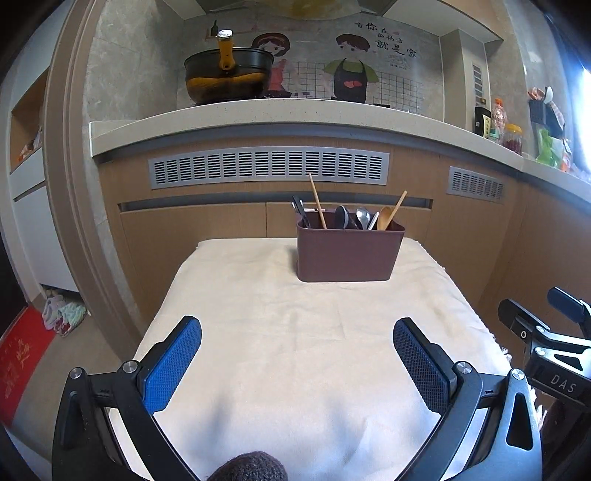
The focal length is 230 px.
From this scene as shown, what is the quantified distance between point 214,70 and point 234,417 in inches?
29.85

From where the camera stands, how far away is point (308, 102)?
396mm

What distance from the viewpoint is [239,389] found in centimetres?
21.3

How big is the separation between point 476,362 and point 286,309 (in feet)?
0.976

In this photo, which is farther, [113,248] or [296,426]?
[113,248]

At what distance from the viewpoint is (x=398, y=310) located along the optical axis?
32.7 cm

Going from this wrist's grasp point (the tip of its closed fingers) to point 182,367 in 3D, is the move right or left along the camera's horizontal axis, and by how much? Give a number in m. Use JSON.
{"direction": "left", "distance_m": 0.053}

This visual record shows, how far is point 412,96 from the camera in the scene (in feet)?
2.727

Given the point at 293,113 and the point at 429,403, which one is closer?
the point at 429,403

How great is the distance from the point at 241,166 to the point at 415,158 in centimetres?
41.8

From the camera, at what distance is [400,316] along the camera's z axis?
31.4cm

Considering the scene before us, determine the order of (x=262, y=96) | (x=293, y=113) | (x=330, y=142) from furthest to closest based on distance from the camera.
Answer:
1. (x=262, y=96)
2. (x=330, y=142)
3. (x=293, y=113)

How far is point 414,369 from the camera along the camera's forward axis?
8.2 centimetres

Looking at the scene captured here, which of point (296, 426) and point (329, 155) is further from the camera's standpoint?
point (329, 155)

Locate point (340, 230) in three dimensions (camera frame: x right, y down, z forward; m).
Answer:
(0.067, -0.030, 0.346)

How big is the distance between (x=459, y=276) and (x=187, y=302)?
2.643 ft

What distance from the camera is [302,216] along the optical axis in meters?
0.396

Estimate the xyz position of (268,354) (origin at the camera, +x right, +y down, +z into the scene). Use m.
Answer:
(-0.035, 0.129, 0.260)

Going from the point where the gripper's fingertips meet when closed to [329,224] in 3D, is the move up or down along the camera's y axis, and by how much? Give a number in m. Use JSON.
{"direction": "up", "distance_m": 0.083}

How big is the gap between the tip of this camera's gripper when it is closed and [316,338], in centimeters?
17.7

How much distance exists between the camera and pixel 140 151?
43.5 cm

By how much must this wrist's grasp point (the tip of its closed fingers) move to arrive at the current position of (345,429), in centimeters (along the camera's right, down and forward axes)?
(4.9, 14.3, 4.0)

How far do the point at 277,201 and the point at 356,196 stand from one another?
188mm

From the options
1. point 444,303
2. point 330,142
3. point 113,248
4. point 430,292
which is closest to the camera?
point 444,303

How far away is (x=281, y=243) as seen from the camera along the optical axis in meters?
0.531

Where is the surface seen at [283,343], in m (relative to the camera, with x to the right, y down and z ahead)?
(-0.016, 0.120, 0.278)

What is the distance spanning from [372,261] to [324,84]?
89.4 centimetres
